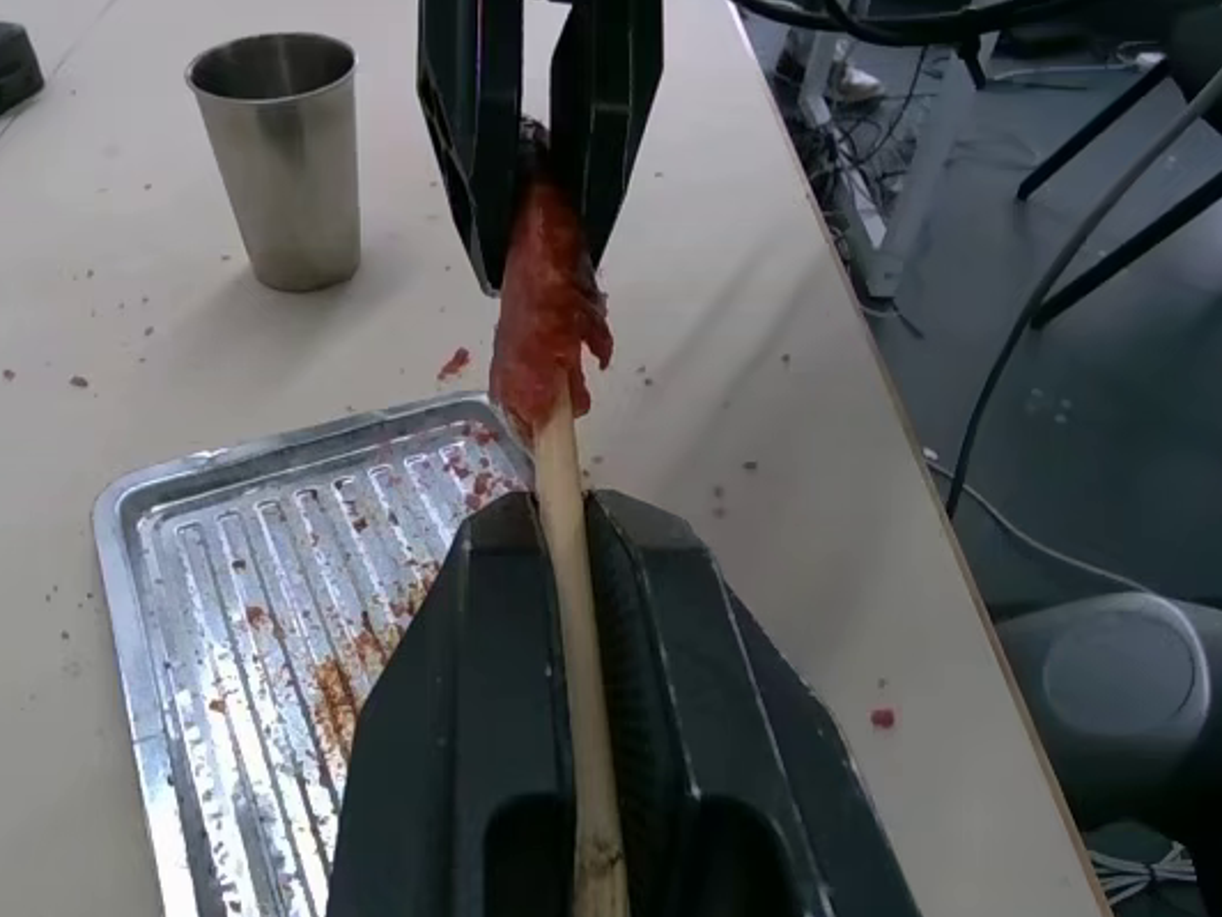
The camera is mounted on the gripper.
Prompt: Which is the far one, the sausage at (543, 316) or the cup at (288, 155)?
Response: cup

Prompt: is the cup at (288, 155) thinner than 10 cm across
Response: Yes.

